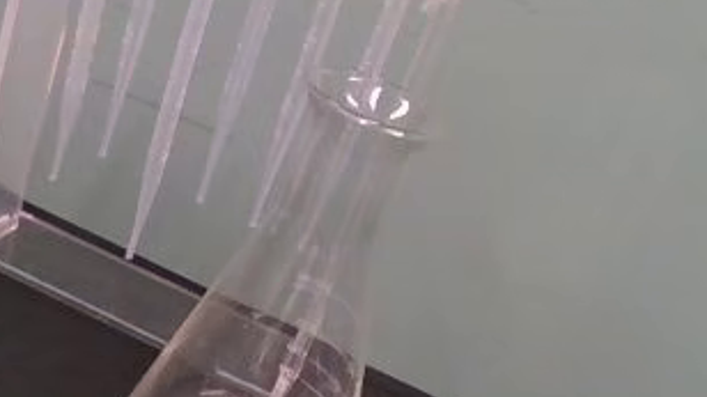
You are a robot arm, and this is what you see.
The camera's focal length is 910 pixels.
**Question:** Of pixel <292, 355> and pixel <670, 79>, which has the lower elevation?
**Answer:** pixel <292, 355>

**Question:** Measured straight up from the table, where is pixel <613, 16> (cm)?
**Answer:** 15.2

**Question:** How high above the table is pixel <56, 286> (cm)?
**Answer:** 0.0

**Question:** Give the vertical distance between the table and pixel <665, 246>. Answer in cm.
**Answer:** 2.9

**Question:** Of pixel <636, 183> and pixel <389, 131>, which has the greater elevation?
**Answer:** pixel <389, 131>

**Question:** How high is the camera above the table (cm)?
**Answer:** 22.6

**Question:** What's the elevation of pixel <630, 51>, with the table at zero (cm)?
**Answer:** 13.7

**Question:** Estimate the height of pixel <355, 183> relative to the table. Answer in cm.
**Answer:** 12.8

